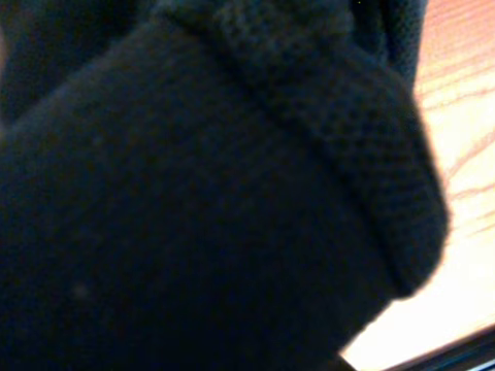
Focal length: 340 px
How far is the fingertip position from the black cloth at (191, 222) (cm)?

5.0 centimeters.

